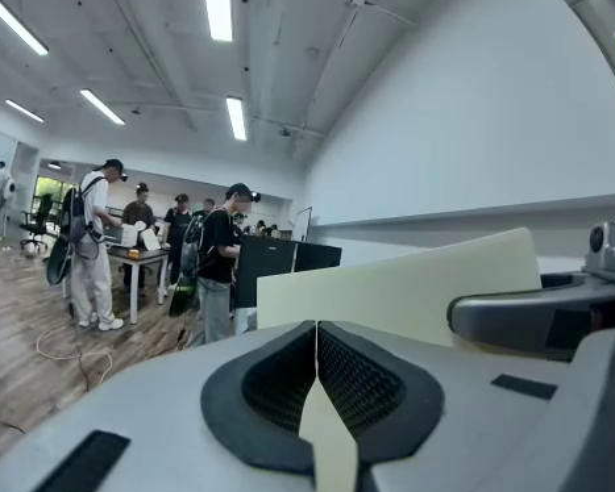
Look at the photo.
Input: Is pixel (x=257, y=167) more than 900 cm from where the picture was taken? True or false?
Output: false
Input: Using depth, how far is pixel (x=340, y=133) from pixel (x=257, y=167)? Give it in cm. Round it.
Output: 245
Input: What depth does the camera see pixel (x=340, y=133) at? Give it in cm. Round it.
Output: 237
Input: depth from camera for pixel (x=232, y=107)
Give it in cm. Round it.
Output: 215
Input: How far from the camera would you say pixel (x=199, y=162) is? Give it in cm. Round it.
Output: 391
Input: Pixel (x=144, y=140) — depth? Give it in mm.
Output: 3449
